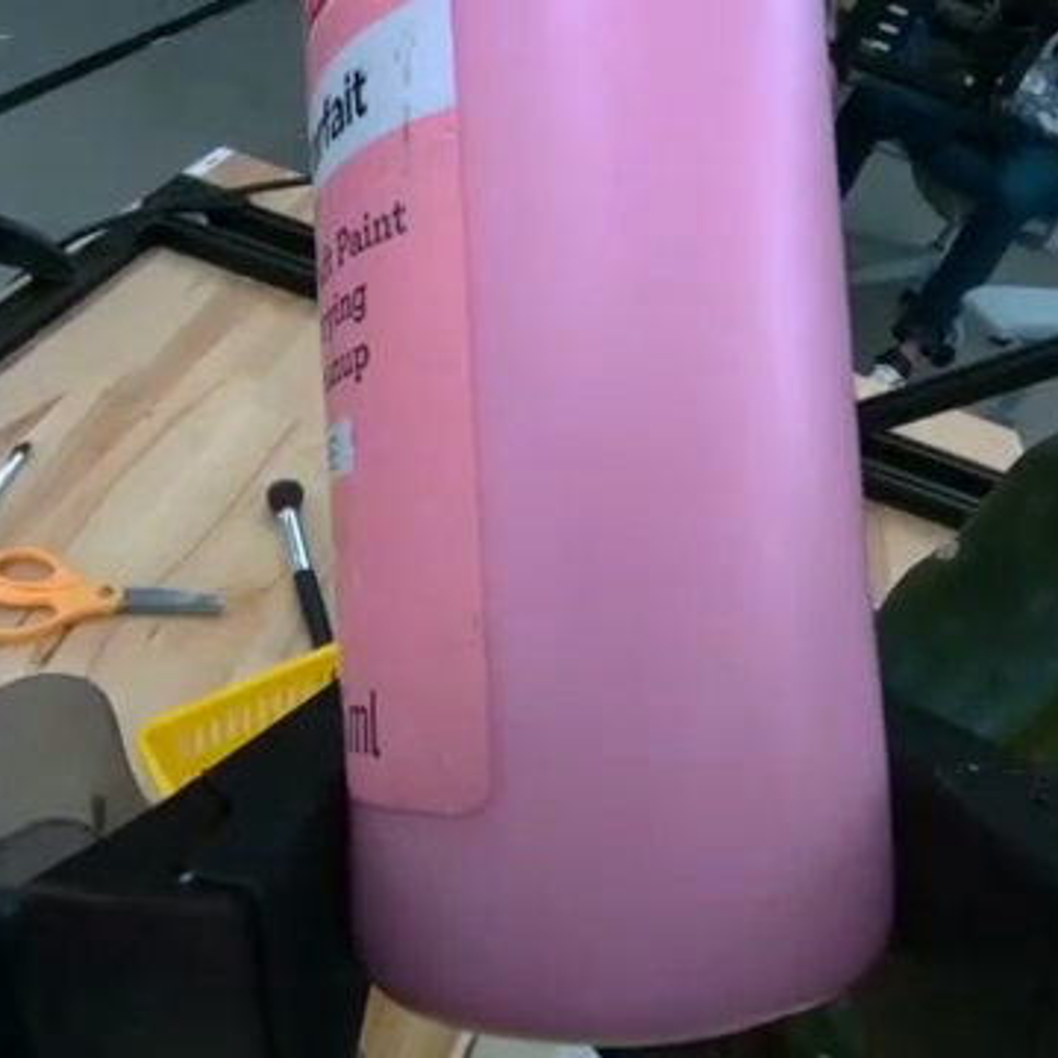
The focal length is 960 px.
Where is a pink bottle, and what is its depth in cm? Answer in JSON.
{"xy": [615, 753], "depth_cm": 6.8}
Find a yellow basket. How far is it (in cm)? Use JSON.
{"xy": [204, 730], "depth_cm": 38.2}
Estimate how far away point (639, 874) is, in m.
0.068
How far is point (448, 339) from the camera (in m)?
0.072
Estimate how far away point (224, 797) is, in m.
0.070
